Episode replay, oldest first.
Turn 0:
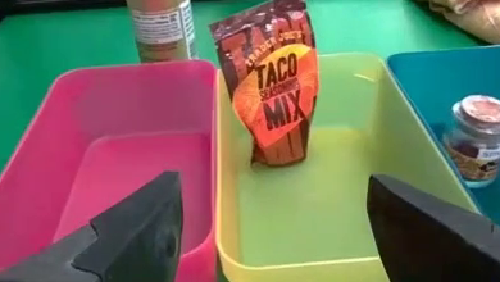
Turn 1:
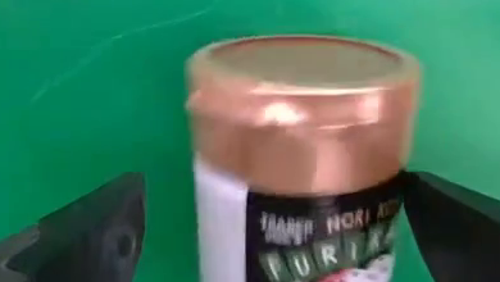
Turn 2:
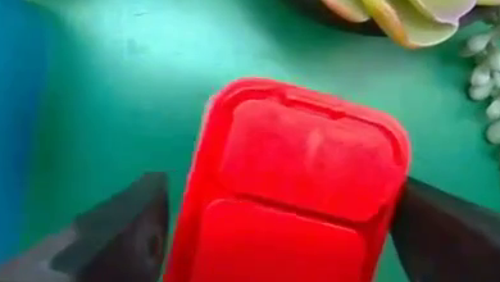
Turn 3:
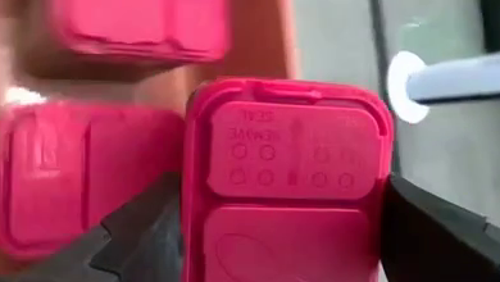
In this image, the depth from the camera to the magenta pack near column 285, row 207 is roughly 89 millimetres.
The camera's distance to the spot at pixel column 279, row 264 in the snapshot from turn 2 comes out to 91 millimetres.
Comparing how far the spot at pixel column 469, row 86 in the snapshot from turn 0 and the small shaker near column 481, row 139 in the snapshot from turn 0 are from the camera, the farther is the spot at pixel column 469, row 86 in the snapshot from turn 0.
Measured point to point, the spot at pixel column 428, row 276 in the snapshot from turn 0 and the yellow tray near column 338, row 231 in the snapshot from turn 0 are 197 millimetres apart.
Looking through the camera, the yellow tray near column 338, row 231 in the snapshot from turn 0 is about 273 millimetres away.
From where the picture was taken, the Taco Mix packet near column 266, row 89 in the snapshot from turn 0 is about 275 millimetres away.
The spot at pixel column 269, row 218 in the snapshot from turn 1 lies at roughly 92 millimetres from the camera.
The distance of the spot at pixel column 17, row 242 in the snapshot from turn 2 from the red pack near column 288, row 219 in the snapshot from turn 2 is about 115 millimetres.
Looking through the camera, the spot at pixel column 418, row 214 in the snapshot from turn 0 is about 83 millimetres away.
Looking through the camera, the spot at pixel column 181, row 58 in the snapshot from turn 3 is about 153 millimetres away.
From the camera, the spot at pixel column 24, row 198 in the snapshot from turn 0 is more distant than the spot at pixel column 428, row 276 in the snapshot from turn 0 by 166 millimetres.
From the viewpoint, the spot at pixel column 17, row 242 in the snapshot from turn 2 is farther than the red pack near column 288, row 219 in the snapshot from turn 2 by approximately 63 millimetres.
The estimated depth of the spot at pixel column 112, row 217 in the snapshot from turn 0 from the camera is 77 millimetres.
